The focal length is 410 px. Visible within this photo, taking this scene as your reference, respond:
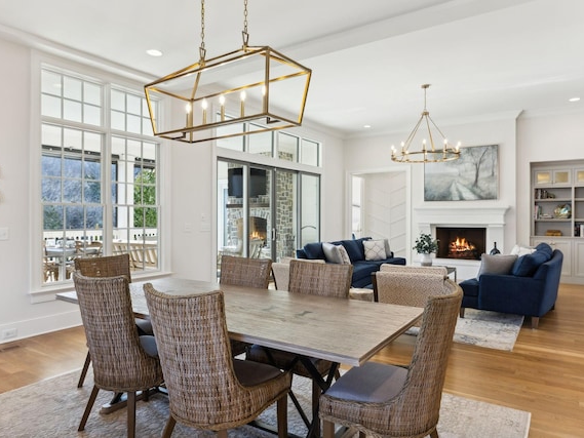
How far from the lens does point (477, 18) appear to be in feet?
12.5

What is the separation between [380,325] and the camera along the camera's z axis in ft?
6.31

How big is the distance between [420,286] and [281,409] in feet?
6.96

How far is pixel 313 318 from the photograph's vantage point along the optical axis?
2051 mm

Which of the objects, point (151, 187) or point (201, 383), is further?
point (151, 187)

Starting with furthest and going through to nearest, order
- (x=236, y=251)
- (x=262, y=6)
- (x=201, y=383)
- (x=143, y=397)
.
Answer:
(x=236, y=251), (x=262, y=6), (x=143, y=397), (x=201, y=383)

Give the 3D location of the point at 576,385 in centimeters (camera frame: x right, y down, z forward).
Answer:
(207, 121, 292)

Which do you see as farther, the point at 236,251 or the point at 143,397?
the point at 236,251

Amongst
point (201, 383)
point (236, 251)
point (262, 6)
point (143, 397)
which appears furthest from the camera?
point (236, 251)

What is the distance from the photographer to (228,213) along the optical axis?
21.1 feet

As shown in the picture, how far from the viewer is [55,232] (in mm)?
4435

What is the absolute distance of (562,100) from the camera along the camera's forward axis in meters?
6.51

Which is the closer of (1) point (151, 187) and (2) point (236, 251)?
(1) point (151, 187)

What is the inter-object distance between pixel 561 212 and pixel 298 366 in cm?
712

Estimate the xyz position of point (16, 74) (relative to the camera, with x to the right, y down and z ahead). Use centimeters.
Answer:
(-272, -143, 410)

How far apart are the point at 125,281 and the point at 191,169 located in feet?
12.6

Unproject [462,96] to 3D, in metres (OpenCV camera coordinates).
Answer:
(2.68, -1.92, 6.35)

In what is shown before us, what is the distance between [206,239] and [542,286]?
13.8 ft

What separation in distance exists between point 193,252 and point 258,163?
80.0 inches

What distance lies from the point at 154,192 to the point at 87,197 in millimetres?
843

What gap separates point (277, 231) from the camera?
746 centimetres

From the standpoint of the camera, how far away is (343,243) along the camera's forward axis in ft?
22.4

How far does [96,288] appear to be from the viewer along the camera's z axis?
2.04m
